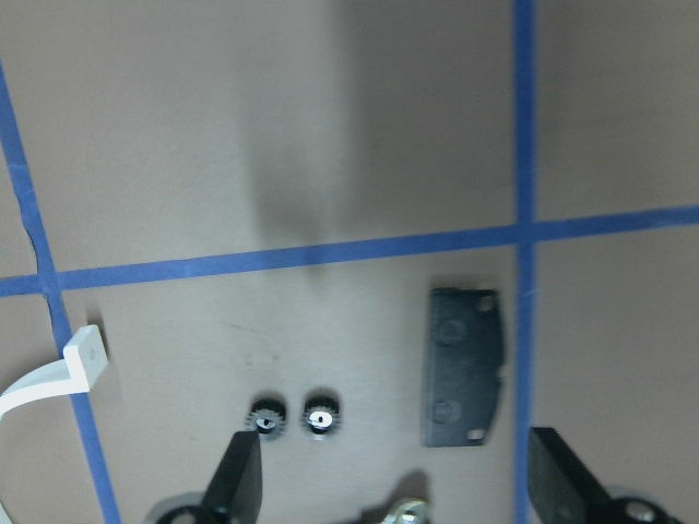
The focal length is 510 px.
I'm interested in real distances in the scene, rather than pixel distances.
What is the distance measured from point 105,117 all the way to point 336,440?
0.669 ft

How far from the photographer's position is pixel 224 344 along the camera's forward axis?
26.7cm

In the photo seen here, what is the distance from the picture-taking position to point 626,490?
11.69 inches

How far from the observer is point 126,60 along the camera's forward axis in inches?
9.00

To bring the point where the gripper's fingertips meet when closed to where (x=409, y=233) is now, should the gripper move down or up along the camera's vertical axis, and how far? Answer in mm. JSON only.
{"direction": "up", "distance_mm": 73}

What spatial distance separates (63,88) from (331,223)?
0.14 m

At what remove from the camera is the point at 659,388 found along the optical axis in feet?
0.91

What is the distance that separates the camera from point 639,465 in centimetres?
29.2

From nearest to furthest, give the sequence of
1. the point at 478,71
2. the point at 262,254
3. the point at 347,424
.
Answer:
1. the point at 478,71
2. the point at 262,254
3. the point at 347,424

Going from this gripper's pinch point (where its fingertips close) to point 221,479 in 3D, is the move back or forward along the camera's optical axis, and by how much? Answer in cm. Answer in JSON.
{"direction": "back", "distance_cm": 4.0}

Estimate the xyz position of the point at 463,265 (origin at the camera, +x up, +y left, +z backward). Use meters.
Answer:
(-0.001, -0.056, -0.257)

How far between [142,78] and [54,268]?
0.10m

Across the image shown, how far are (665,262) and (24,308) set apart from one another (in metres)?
0.33

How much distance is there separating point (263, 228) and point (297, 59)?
8.0 centimetres

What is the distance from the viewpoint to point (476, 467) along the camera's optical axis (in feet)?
0.95

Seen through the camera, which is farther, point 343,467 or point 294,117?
point 343,467

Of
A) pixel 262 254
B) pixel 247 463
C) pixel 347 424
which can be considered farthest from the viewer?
pixel 347 424

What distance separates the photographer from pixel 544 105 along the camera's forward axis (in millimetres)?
237

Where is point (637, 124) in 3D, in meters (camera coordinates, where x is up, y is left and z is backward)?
(0.066, -0.135, -0.240)

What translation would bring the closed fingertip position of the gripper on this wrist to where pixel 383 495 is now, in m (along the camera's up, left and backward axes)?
(-0.077, -0.006, -0.134)

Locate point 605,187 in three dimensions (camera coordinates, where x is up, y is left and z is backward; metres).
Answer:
(0.038, -0.124, -0.248)

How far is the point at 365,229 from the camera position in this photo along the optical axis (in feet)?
0.82

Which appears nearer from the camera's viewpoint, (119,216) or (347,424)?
(119,216)

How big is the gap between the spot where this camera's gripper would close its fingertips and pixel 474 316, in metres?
0.11

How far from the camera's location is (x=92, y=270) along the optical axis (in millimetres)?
255

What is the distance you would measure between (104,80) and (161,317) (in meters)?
0.12

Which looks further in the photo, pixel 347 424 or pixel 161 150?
pixel 347 424
